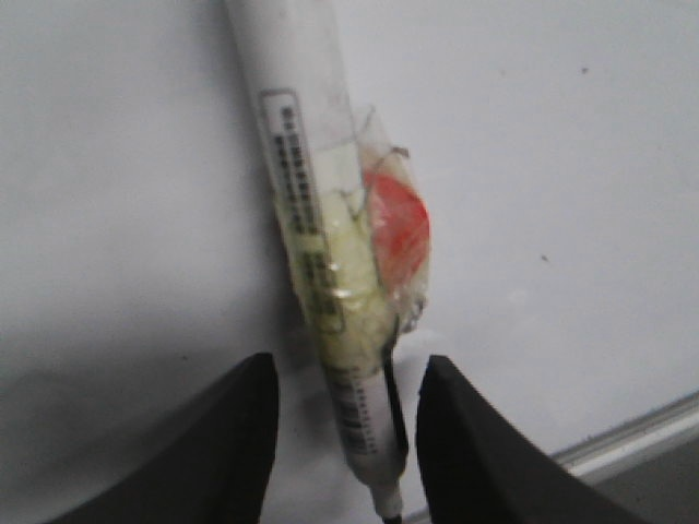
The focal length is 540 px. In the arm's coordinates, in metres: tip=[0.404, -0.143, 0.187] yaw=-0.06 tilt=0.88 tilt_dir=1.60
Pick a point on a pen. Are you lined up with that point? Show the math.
Pen: pixel (300, 131)
Going straight down, the gripper lands at: (348, 393)
Offset right in the image ≈ -0.004 m
Offset up in the image ≈ 0.029 m
Image right, in the arm's axes = (cos(yaw), sin(yaw)) = (cos(-0.06), sin(-0.06)) = (0.998, -0.060)
Image up, in the arm's axes = (-sin(yaw), cos(yaw)) = (0.060, 0.998)
Move = offset right × image right + offset up × image up = -0.004 × (0.998, -0.060) + 0.029 × (0.060, 0.998) = (-0.002, 0.029) m
New position = tip + move = (0.404, -0.143) + (-0.002, 0.029) = (0.402, -0.114) m
Distance to move = √((-0.002)² + 0.029²) = 0.029 m
Lined up (within 0.02 m)? 0.029 ≥ 0.02, so no
